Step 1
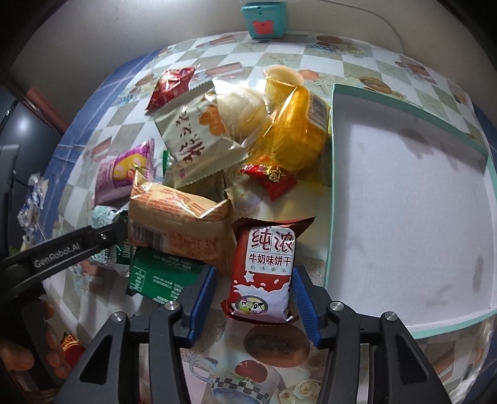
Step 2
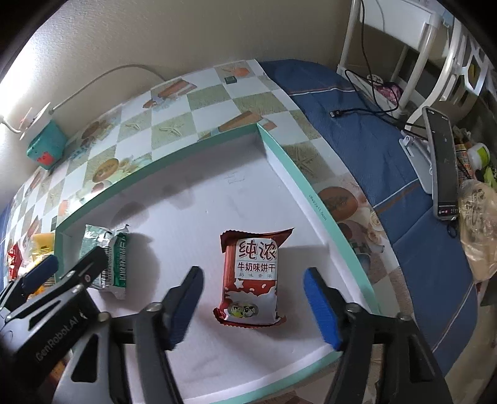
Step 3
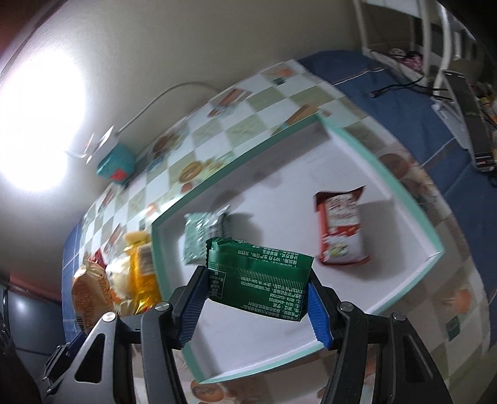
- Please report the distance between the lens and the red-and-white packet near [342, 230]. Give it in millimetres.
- 162 millimeters
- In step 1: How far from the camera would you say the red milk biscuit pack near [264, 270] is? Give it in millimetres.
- 115 millimeters
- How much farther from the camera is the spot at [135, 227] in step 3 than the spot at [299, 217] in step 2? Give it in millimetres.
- 143 millimeters
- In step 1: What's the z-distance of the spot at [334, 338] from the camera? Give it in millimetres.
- 61 millimeters
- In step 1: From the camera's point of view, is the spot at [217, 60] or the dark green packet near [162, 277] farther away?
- The spot at [217, 60]
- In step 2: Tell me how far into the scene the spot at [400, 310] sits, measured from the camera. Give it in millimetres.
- 140 millimeters
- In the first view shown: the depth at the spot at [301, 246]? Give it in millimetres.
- 146 millimeters
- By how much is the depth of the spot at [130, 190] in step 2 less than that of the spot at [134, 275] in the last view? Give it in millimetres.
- 49 millimeters
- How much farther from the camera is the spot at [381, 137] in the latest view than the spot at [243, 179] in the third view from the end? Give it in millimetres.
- 36 millimeters
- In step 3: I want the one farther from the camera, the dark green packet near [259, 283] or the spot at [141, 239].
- The spot at [141, 239]
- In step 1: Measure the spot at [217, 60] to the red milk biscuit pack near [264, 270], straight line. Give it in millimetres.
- 349 millimeters
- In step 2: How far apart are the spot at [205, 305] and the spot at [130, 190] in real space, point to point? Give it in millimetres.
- 148 millimeters
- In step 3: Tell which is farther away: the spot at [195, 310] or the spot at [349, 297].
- The spot at [349, 297]
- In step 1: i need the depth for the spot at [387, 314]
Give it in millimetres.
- 64 millimeters
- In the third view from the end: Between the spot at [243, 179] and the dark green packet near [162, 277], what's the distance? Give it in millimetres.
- 108 millimeters
